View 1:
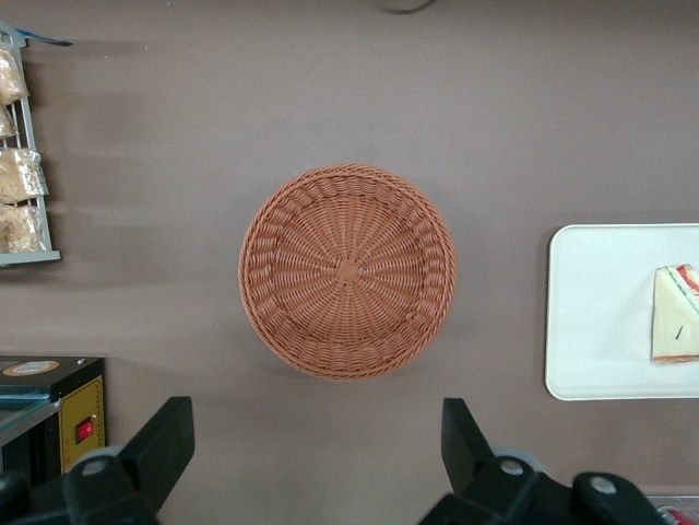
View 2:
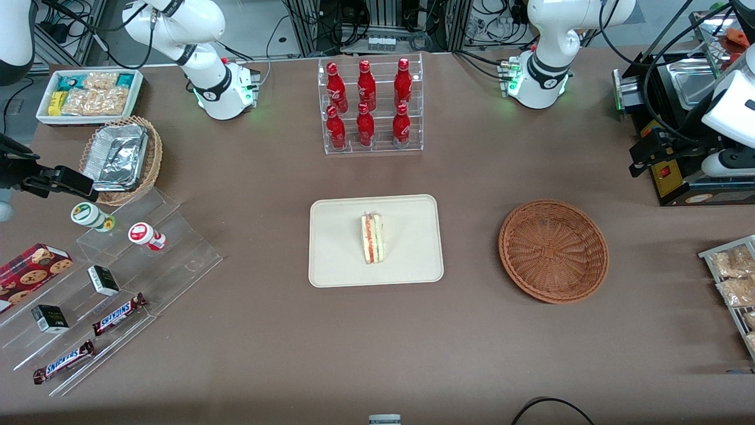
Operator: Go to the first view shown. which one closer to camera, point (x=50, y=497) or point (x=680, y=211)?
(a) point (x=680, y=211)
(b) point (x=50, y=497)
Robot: (b) point (x=50, y=497)
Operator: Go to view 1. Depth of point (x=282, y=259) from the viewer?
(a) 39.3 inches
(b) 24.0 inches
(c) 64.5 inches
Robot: (b) 24.0 inches
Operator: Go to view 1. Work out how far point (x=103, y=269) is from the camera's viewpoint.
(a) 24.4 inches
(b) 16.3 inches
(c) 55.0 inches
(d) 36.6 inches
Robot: (a) 24.4 inches
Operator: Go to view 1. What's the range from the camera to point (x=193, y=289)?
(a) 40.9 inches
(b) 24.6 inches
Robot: (b) 24.6 inches
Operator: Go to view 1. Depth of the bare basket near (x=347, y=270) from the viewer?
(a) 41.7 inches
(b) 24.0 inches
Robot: (b) 24.0 inches
